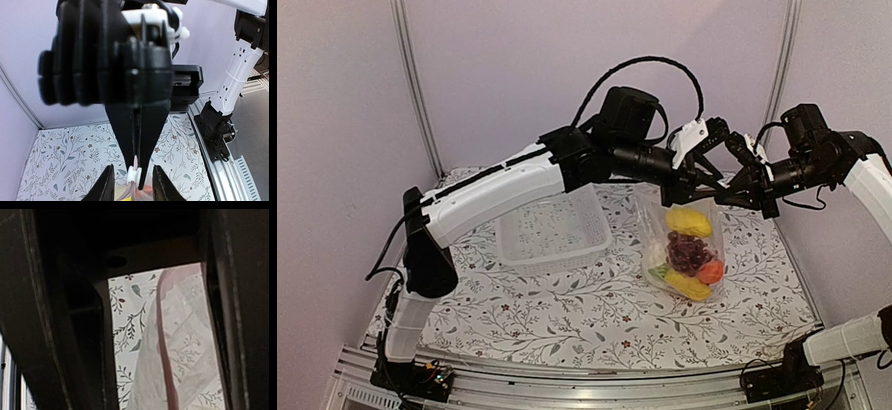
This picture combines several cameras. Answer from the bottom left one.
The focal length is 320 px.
Comparing the surface at (200, 256) with the surface at (240, 357), the object at greater depth is the surface at (200, 256).
Looking through the camera, the surface at (150, 313) is about 51 cm away.
The distance from the camera to the surface at (262, 292) is 5 cm.
From the viewpoint of this photo, the surface at (230, 300) is 5 cm away.
